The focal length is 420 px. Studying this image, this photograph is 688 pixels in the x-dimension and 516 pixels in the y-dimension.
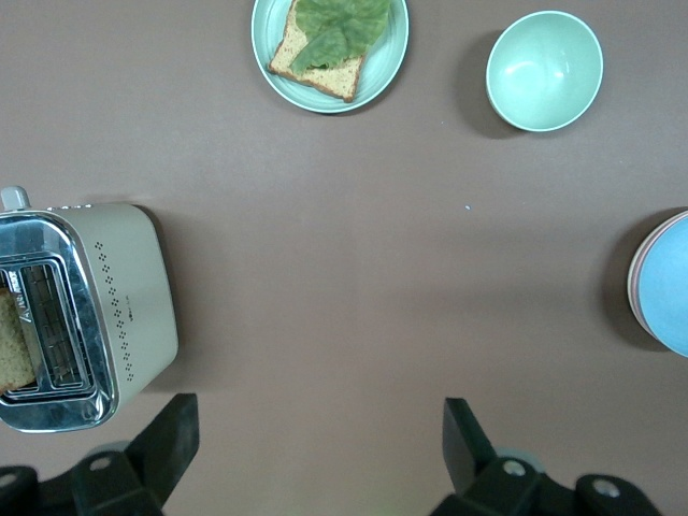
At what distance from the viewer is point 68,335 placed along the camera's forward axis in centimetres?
45.7

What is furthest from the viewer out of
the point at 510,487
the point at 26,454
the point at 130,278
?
the point at 26,454

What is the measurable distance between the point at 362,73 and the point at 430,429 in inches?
20.40

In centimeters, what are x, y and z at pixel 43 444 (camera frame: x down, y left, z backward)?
(29.8, 49.7, -67.6)

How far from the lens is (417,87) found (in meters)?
0.547

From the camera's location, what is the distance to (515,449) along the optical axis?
62.7cm

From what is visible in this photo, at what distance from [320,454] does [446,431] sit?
564 mm

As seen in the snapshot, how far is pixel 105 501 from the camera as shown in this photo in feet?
0.288

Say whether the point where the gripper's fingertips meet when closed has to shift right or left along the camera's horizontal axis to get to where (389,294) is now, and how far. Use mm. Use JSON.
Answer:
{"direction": "right", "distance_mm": 71}

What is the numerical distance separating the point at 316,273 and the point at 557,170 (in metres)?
0.356

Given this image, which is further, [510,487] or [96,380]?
[96,380]

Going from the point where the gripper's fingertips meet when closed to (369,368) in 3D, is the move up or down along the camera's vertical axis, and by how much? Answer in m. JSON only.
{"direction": "down", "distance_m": 0.095}

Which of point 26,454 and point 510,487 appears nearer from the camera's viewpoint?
point 510,487

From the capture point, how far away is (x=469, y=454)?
116 millimetres

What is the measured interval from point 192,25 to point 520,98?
0.442m

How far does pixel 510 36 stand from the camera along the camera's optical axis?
49.8 centimetres

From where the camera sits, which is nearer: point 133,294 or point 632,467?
point 133,294

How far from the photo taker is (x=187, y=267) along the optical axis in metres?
0.609

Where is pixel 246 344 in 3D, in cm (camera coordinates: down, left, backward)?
(12.3, 15.1, -62.5)

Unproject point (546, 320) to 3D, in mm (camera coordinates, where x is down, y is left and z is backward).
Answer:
(83, -284, -590)

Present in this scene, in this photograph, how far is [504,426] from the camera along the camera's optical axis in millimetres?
621

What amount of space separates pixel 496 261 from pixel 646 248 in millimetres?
185

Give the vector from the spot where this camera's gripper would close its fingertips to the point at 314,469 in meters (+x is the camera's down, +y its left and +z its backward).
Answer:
(0.264, 0.042, -0.491)

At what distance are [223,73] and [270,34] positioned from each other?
0.082m

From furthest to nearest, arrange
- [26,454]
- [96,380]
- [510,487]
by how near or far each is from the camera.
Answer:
[26,454], [96,380], [510,487]

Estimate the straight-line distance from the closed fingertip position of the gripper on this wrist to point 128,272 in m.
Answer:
0.429

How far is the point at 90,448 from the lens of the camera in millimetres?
673
